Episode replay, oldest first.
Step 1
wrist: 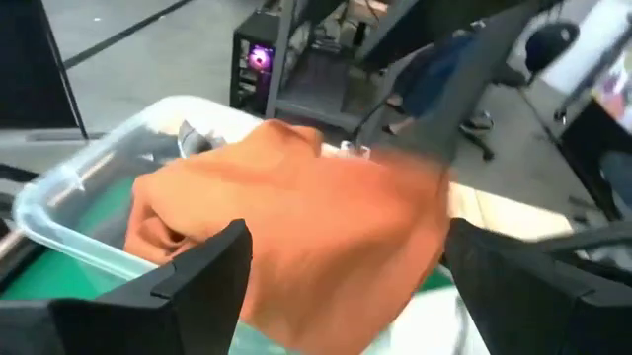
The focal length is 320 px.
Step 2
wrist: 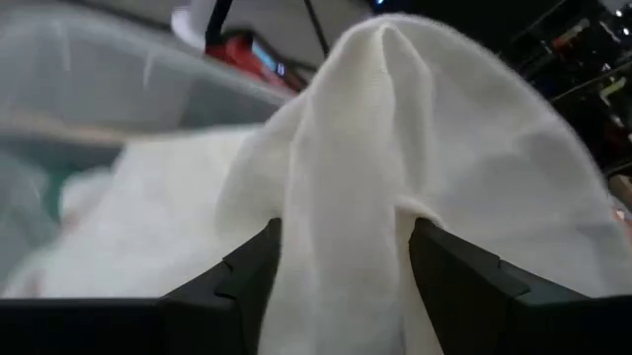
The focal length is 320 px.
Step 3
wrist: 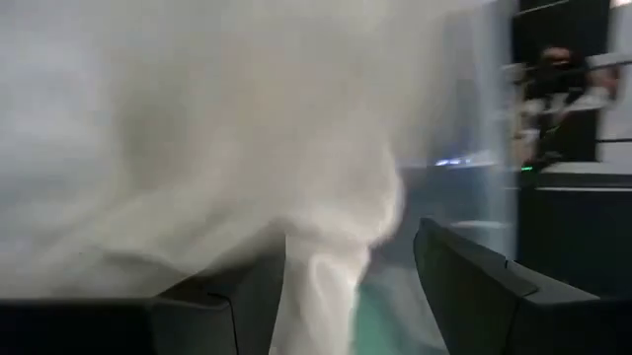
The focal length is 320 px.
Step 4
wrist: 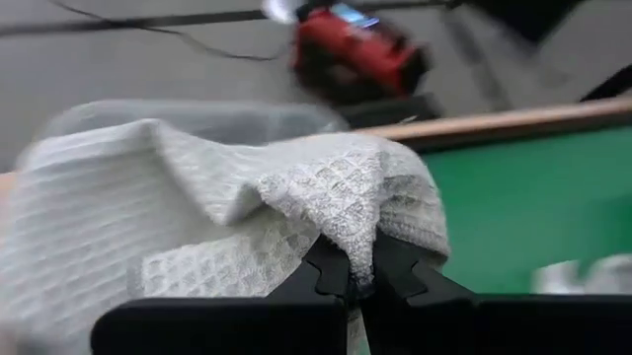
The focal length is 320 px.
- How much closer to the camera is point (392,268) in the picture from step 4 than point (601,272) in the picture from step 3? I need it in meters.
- 1.35 metres
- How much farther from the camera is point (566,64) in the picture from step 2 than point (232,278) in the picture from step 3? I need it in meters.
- 3.31 metres
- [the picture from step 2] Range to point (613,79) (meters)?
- 3.15 metres
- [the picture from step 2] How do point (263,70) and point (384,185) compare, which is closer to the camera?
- Point (384,185)
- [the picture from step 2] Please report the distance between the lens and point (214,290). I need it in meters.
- 0.06 metres
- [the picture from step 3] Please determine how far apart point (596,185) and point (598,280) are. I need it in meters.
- 0.47 metres
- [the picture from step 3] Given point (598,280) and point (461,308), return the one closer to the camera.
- Point (461,308)
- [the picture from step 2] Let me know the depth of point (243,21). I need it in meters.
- 1.91 metres
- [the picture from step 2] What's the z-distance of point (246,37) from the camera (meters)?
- 1.20 metres
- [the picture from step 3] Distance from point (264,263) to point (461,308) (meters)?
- 0.05 metres
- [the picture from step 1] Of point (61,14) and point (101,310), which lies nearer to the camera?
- Point (101,310)
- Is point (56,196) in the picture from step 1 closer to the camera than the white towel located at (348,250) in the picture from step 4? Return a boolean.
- False
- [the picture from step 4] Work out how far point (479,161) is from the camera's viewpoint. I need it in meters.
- 0.41 metres
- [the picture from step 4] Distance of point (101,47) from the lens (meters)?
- 1.52 metres
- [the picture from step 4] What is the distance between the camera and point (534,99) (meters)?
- 1.61 metres
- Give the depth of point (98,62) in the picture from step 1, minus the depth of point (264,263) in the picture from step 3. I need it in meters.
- 2.01 metres
